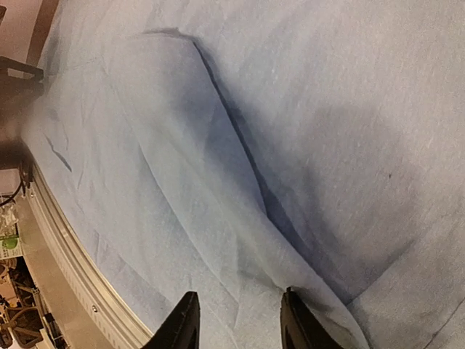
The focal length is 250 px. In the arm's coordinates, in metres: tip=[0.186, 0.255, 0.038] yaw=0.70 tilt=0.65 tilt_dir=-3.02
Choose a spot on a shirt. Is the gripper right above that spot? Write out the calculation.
Shirt: at (218, 167)
Going straight down, the gripper lands at: (262, 284)
Gap right in the picture ≈ -0.022 m
Gap up in the picture ≈ 0.056 m
Picture right, in the arm's axes = (cos(yaw), sin(yaw)) = (cos(0.70), sin(0.70)) = (0.765, 0.644)
Picture up, in the arm's axes = (-sin(yaw), cos(yaw)) = (-0.644, 0.765)
Move = gap right * picture right + gap up * picture up = -0.022 * (0.765, 0.644) + 0.056 * (-0.644, 0.765) = (-0.053, 0.029) m
New position = tip + move = (0.186, 0.255) + (-0.053, 0.029) = (0.133, 0.284) m
Distance to move = sqrt((-0.053)^2 + 0.029^2) = 0.060 m
Lined up (within 0.02 m)? 0.060 >= 0.02, so no
